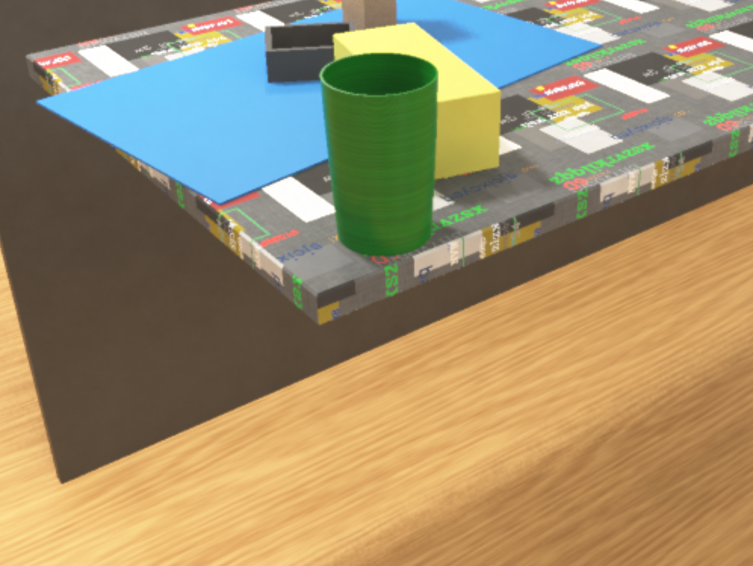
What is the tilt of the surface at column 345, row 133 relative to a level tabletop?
88 degrees

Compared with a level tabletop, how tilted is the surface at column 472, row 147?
90 degrees

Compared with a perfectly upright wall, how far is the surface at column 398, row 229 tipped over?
4 degrees

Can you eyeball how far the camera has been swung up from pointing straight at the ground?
58 degrees

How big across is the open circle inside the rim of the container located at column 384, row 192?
0.081 m

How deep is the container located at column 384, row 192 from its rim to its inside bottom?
0.125 m

